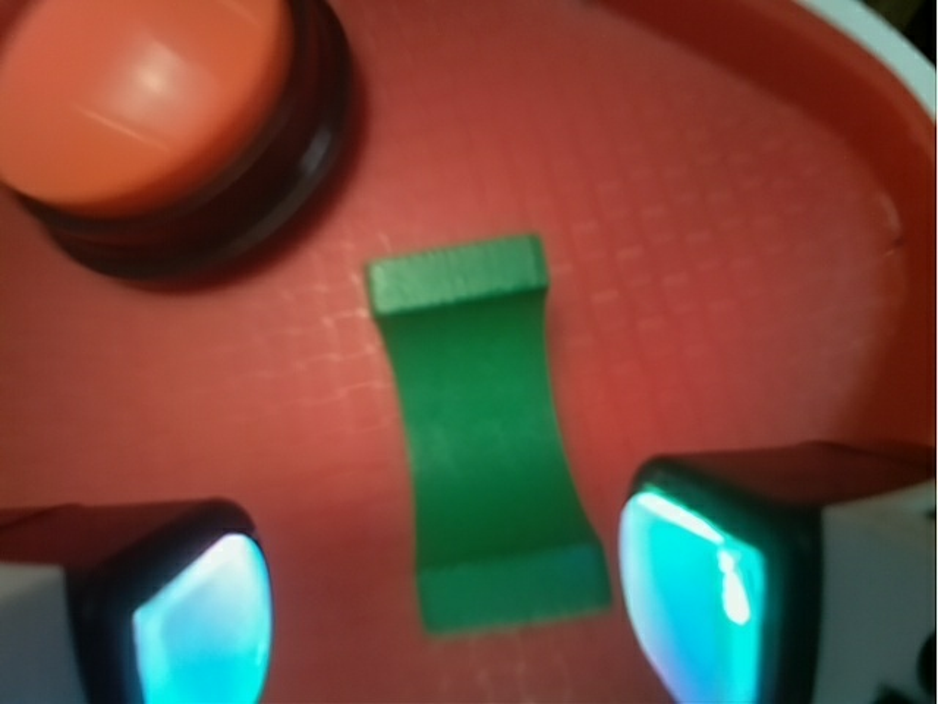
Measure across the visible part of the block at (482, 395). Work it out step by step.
Actual size ≈ 6.1 cm
Edges: (458, 246), (519, 624)
Size in the image = sqrt((519 - 458)^2 + (624 - 246)^2) = 383 px
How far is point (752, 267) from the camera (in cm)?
10.6
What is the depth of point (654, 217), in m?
0.109
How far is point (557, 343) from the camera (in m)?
0.107
